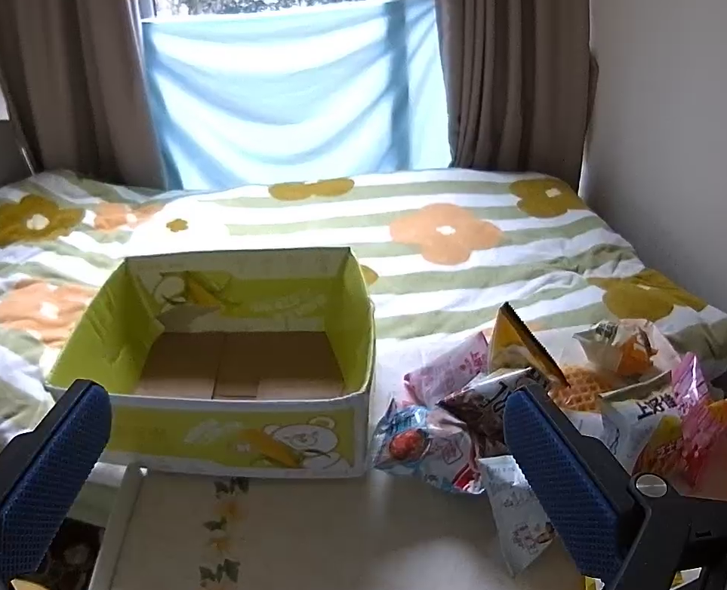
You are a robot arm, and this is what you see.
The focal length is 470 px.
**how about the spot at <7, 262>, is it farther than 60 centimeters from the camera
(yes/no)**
yes

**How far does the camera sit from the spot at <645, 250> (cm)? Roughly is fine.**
118

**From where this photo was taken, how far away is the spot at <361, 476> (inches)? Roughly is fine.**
18

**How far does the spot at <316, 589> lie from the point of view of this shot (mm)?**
345

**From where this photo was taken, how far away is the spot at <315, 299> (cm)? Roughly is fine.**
61

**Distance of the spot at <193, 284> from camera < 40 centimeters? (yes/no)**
no

